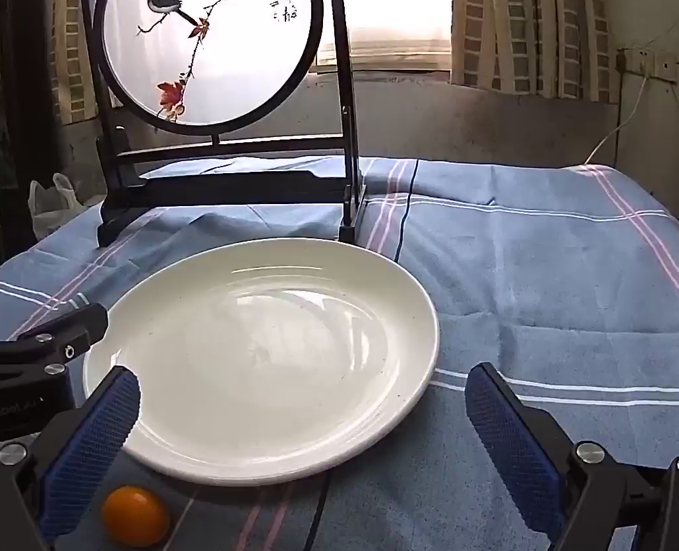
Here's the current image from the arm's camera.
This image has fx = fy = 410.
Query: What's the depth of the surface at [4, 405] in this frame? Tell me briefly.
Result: Estimated at 3.5 inches.
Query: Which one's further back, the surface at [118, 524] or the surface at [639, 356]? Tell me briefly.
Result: The surface at [639, 356] is farther.
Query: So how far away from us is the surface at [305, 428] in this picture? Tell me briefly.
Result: Its depth is about 9.1 inches.
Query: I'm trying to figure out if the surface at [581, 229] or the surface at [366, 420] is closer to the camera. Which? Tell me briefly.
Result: The surface at [366, 420], I think.
